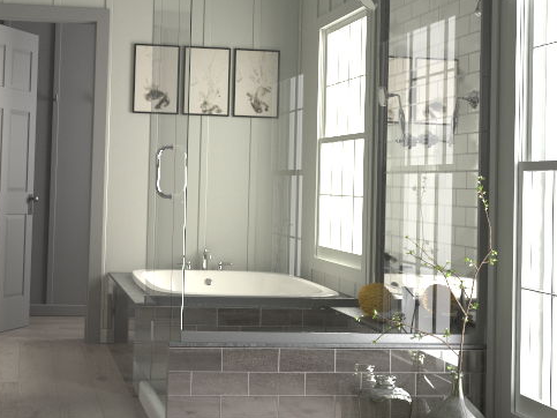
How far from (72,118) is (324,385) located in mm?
4482

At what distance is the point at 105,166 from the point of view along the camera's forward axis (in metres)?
6.63

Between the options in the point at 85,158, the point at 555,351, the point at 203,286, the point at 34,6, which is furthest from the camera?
the point at 85,158

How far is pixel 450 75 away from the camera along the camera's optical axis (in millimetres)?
4110

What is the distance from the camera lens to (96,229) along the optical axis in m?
6.61

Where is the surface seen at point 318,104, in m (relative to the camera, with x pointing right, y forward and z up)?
(0.16, 3.98, 0.41)

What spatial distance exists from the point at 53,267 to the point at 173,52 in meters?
3.96

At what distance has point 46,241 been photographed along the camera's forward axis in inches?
309

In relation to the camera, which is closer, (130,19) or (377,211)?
(377,211)

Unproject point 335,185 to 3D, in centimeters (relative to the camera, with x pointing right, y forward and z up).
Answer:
(22, 401, 9)

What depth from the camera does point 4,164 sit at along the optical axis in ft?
22.4

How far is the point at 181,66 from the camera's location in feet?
13.3

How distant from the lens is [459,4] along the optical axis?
13.5ft

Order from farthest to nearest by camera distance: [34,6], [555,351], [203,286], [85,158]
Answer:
[85,158] → [34,6] → [203,286] → [555,351]

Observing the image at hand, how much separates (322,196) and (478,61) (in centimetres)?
84

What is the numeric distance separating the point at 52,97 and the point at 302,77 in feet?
14.1

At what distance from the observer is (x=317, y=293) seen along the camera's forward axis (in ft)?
13.1

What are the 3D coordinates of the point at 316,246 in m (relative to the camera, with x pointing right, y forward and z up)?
(0.14, 4.00, -0.14)

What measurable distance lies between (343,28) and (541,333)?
1.34 meters

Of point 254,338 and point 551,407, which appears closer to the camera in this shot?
point 551,407

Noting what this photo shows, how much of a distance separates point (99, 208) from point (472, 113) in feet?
10.4

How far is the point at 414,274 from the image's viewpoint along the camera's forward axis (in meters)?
4.10

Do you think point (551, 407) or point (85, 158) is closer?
point (551, 407)
